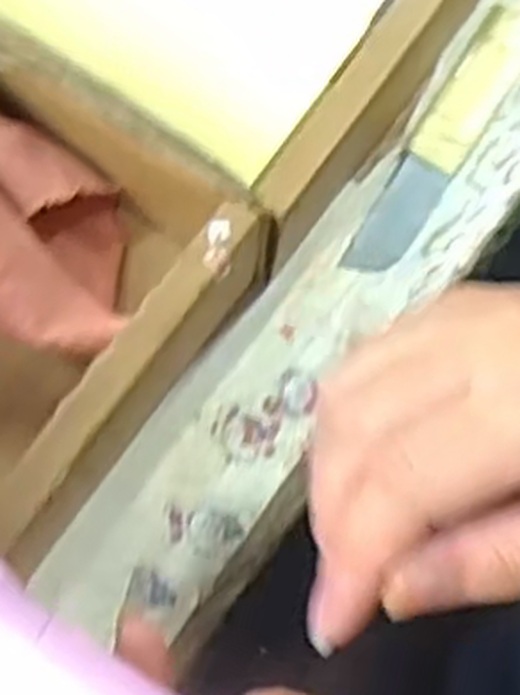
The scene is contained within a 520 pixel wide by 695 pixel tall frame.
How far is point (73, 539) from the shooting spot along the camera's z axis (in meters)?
0.338

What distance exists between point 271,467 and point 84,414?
0.075 metres

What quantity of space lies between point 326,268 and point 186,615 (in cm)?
12.3

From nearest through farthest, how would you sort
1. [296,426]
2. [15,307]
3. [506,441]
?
[506,441] → [15,307] → [296,426]

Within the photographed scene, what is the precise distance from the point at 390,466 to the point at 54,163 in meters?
0.155

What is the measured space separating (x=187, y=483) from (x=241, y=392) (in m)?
0.035

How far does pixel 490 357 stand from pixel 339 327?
11.8 centimetres

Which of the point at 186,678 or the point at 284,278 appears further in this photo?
the point at 284,278

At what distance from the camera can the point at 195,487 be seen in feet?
1.134

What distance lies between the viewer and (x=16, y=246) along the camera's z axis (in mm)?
326

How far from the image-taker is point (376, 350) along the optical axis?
269 millimetres

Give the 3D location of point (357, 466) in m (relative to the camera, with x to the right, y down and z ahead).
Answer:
(0.022, 0.027, 0.250)

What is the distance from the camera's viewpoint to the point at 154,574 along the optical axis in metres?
0.338

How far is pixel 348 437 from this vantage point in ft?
0.833

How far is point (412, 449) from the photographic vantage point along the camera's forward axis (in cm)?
24.5

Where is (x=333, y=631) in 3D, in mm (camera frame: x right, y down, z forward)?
(17, 65, 253)

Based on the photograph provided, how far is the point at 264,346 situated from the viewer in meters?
0.363

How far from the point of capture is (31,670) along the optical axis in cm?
24.9

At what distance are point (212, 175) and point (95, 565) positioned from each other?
0.124 metres

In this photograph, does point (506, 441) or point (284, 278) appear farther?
point (284, 278)

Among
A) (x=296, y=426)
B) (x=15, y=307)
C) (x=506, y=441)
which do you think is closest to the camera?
(x=506, y=441)

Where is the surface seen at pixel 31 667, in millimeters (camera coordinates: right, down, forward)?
(-53, 74, 249)
